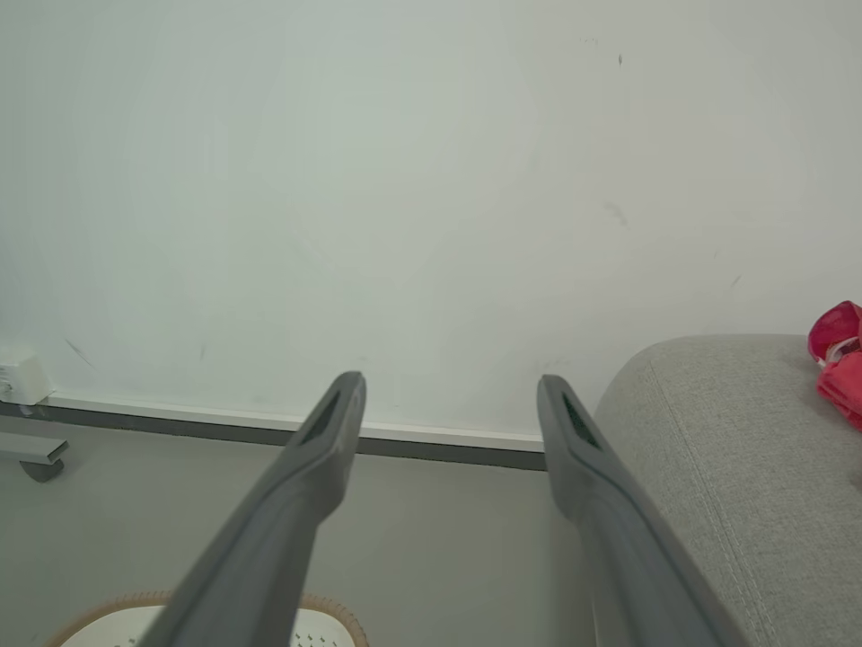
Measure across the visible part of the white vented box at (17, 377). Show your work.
Physical size ≈ 11.2 cm
Endpoints: (4, 350), (30, 405)
Apparent size = √((30 − 4)² + (405 − 350)²) = 61 px
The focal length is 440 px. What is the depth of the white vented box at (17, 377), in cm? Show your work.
Distance = focal length × physical size / apparent size = 440 × 11.2 / 61 = 80.8 cm
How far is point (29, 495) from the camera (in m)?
0.711
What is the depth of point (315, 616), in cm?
41.6
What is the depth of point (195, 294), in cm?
68.2
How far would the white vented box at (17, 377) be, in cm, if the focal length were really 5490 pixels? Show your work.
Distance = focal length × physical size / apparent size = 5490 × 11.2 / 61 = 1008.0 cm
